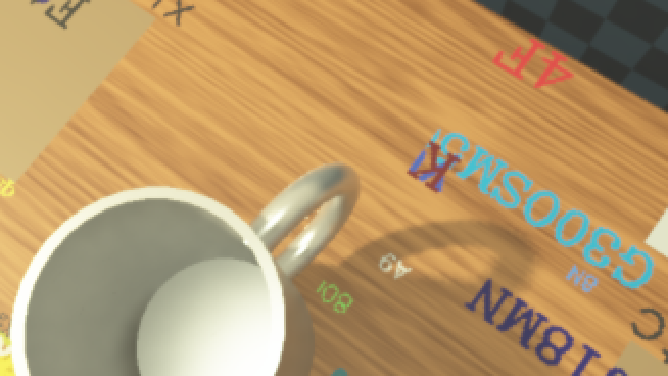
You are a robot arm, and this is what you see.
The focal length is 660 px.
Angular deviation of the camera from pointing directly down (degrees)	17
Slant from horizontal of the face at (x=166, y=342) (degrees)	0
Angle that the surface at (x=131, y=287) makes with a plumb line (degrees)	0
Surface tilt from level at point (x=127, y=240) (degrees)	90
